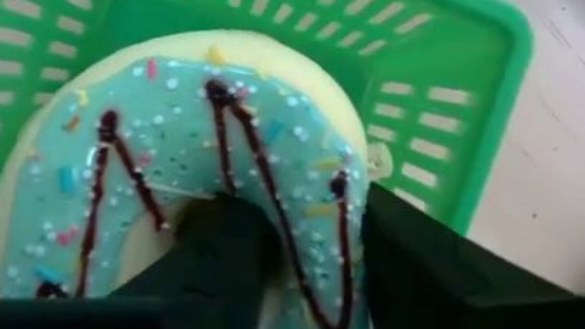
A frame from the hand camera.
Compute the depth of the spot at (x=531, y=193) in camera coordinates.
Around 17.0 centimeters.

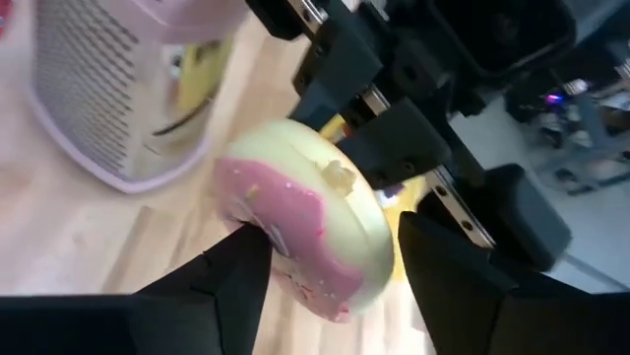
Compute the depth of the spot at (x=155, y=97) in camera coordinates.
Around 20.5 centimeters.

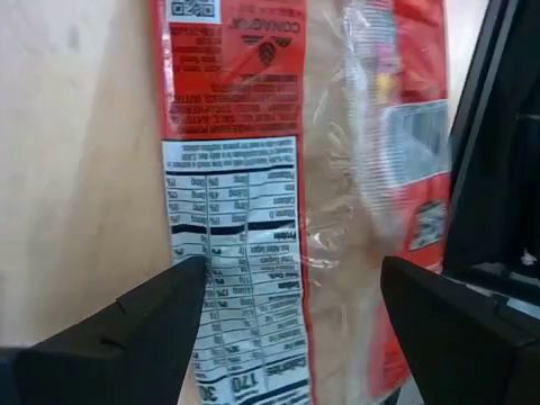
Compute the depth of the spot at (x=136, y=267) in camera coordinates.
Around 10.2 centimeters.

